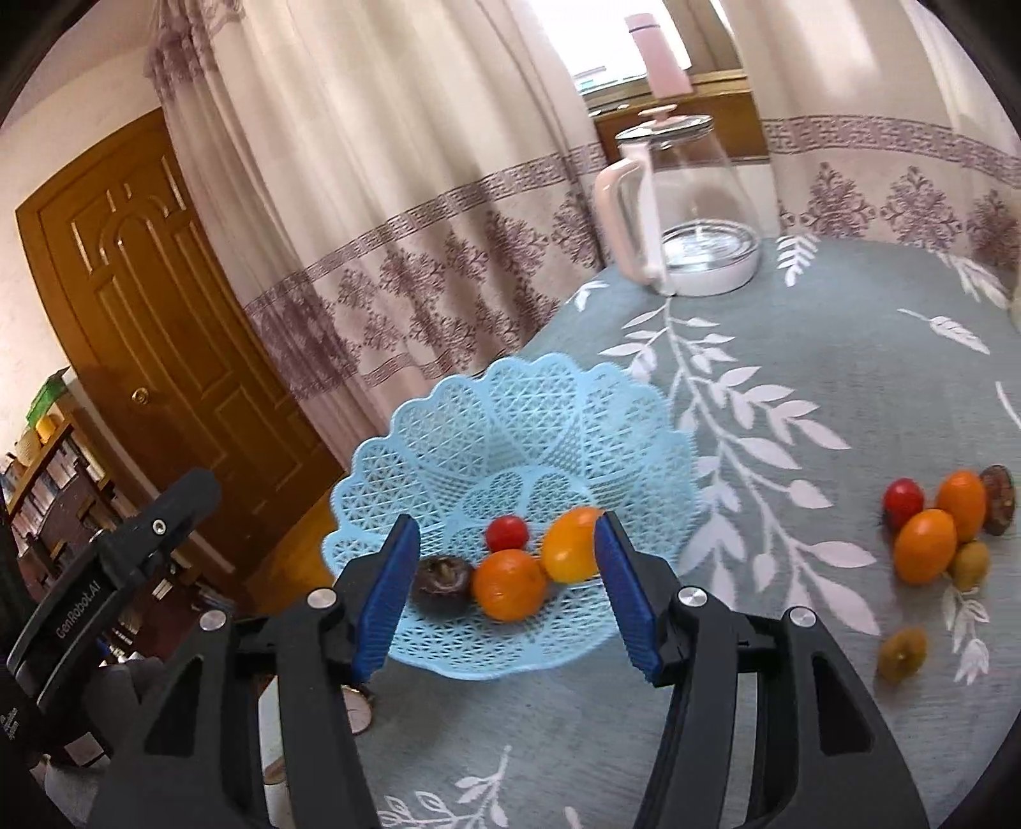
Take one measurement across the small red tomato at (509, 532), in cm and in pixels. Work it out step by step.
Actual span ≈ 2.5 cm
Edges: (484, 536), (528, 530)
Span in the image = √((528 − 484)² + (536 − 530)²) = 44 px
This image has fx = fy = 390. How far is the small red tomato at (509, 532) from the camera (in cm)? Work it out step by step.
Depth = focal length × actual span ÷ span in the image = 390 × 2.5 ÷ 44 = 22.2 cm
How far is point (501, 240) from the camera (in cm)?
70.9
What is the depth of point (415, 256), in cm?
74.8
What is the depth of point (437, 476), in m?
0.286
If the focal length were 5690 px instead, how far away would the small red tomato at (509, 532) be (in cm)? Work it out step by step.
Depth = focal length × actual span ÷ span in the image = 5690 × 2.5 ÷ 44 = 323.3 cm
